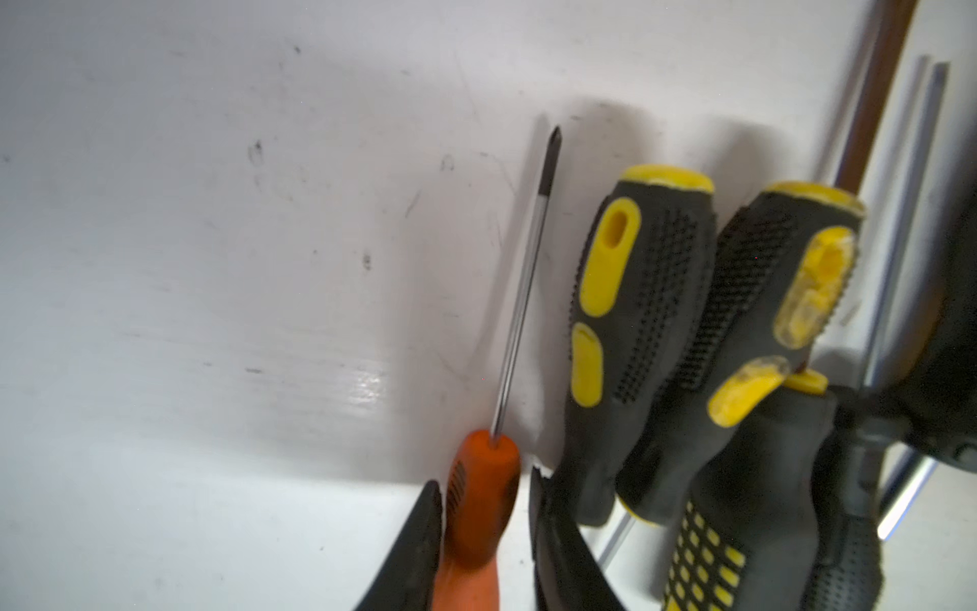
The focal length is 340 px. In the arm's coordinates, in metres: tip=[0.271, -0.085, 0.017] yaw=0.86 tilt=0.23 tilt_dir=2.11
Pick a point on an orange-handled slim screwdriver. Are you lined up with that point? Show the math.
Orange-handled slim screwdriver: pixel (515, 317)
Where the gripper would land: (486, 493)
Offset right in the picture ≈ 0.008 m
Offset up in the picture ≈ 0.045 m
Picture right, in the arm's axes = (cos(yaw), sin(yaw)) = (cos(0.86), sin(0.86)) = (0.652, 0.758)
Picture up, in the arm's axes = (-sin(yaw), cos(yaw)) = (-0.758, 0.652)
Move = offset right × picture right + offset up × picture up = 0.008 × (0.652, 0.758) + 0.045 × (-0.758, 0.652) = (-0.029, 0.035) m
Target = tip + move = (0.271, -0.085) + (-0.029, 0.035) = (0.242, -0.050) m
Distance to move = √((-0.029)² + 0.035²) = 0.045 m
Lined up (within 0.02 m)? 0.045 ≥ 0.02, so no
